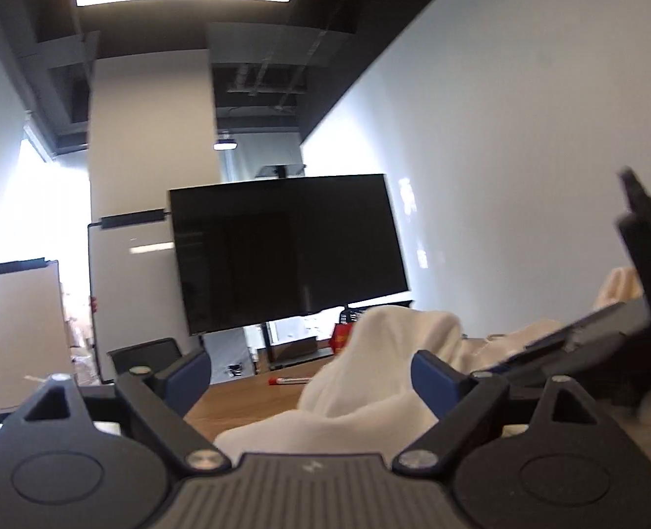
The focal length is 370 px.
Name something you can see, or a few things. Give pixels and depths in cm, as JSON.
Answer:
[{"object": "red marker pen", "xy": [291, 380], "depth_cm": 74.3}]

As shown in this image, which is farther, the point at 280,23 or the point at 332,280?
the point at 280,23

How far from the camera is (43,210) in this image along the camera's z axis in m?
2.527

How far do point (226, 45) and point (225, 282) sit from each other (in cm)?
188.3

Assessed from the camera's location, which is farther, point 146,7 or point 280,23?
point 280,23

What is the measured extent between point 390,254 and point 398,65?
1.205m

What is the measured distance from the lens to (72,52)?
1811 millimetres

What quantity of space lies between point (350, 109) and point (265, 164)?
3.747 ft

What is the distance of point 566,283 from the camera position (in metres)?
1.282

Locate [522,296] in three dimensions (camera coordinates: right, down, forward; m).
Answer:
(0.908, 0.148, 1.505)

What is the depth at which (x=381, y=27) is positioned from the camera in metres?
2.047

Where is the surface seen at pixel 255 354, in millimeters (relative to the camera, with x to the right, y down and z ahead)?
(-337, 439, 1717)

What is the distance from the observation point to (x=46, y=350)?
117.6 centimetres

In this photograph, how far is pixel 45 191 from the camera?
2553 mm

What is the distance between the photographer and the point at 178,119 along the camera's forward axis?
169.2 centimetres

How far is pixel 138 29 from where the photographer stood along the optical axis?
1673mm

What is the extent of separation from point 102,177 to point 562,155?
207.2 cm

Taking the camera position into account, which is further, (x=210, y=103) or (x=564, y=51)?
(x=210, y=103)
